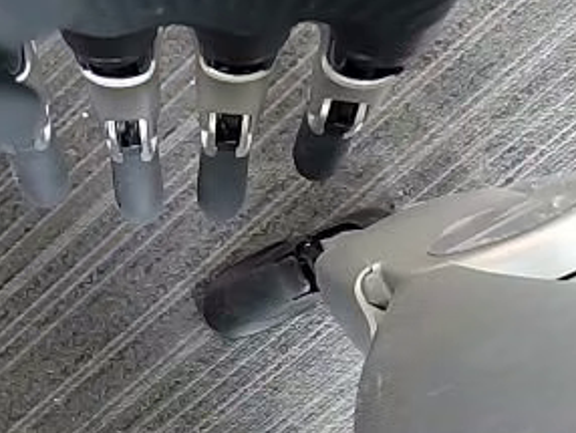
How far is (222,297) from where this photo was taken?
549 mm

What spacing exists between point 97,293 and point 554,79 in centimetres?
43.0

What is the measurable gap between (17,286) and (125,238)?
0.381 ft

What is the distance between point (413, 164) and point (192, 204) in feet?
0.636

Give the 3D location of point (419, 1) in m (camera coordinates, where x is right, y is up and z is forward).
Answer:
(0.018, 0.030, 0.101)

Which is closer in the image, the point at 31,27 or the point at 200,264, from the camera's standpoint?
the point at 31,27

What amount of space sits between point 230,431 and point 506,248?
15.61 inches

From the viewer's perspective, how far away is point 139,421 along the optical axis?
22.48 inches

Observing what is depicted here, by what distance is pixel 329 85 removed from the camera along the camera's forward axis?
156 mm

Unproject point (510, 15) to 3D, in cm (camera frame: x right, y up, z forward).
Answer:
(17.6, 16.1, 59.2)

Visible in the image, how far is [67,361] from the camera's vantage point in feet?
1.862

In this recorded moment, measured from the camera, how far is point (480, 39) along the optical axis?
23.23 inches

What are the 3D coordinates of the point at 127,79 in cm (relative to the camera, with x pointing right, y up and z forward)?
(-3.6, 3.0, 14.2)

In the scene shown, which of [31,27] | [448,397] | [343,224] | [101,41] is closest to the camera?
[31,27]

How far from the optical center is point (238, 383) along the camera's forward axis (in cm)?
57.6

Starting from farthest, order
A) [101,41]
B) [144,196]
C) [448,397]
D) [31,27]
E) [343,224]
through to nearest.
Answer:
[343,224] → [144,196] → [448,397] → [101,41] → [31,27]

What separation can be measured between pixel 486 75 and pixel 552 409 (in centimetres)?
51.0

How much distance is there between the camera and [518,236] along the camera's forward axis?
254 millimetres

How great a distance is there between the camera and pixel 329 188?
58.2 centimetres

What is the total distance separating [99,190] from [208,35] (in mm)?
471

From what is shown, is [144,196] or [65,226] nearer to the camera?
[144,196]

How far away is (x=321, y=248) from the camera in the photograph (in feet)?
1.731

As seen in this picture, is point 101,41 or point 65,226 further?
point 65,226
